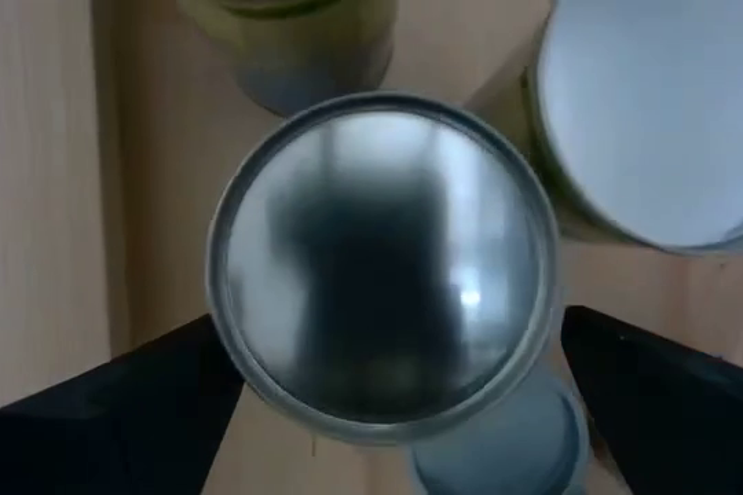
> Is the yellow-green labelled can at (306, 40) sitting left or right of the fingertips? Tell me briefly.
Left, as far as I can tell.
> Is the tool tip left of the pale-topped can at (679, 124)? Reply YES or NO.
YES.
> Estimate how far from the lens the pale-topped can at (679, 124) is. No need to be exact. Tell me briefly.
The depth is 3 in.
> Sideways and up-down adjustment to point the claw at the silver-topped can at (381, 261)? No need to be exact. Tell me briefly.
Roughly 0 in left and 1 in up.
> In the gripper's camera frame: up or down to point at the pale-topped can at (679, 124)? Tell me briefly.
Needs to go up.
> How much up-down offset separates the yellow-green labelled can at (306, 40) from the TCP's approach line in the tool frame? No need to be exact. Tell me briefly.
A correction of 3 in up.
